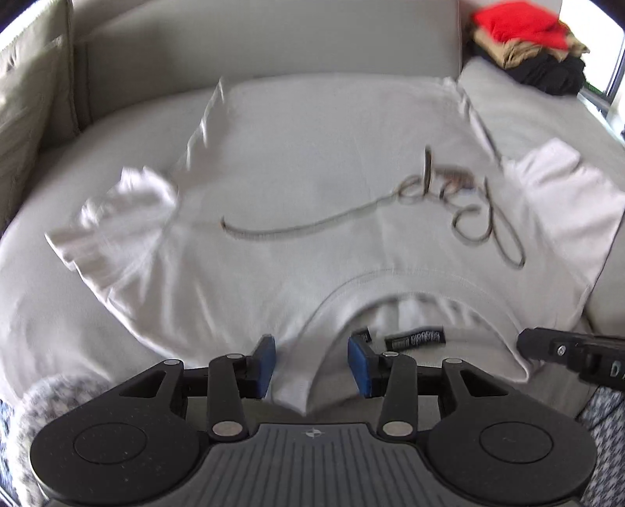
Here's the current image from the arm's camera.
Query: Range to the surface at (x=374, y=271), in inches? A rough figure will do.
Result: 7 in
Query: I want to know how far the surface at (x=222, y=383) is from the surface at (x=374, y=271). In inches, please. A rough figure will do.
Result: 5 in
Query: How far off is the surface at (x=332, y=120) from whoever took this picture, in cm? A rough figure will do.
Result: 32 cm
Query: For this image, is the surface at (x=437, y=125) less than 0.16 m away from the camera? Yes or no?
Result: no
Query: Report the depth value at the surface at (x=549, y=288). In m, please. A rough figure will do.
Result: 0.17 m
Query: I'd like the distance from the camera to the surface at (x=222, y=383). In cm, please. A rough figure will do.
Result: 8 cm
